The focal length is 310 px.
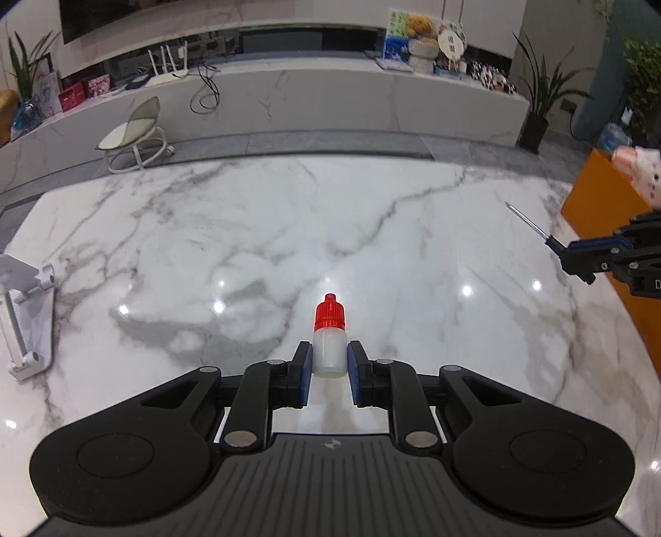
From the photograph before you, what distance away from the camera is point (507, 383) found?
0.207 metres

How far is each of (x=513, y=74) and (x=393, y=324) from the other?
1888 millimetres

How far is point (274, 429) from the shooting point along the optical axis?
18.3 cm

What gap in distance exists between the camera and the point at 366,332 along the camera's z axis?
23.3 centimetres

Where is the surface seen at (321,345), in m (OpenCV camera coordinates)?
(-0.006, 0.034, 0.149)

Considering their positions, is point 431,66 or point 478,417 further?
point 431,66

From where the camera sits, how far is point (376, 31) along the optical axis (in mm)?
1145

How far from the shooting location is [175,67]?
106.8 cm

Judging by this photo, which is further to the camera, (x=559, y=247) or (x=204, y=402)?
(x=559, y=247)

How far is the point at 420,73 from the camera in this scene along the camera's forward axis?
1155 mm

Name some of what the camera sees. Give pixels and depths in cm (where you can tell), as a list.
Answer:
- screwdriver [530,225]
- red cap [330,316]: 16.1 cm
- marble table [256,231]: 29.6 cm
- orange container [598,210]
- pink soft toy [638,174]
- white folding stand [29,318]

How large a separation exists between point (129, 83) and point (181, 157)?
1.860 feet

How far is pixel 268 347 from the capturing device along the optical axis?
22.1 cm

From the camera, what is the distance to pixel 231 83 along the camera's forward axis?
1.057 m

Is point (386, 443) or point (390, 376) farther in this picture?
point (390, 376)

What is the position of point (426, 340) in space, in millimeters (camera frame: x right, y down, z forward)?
(74, 51, 231)

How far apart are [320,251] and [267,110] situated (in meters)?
1.175

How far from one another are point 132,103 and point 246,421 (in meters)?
1.526
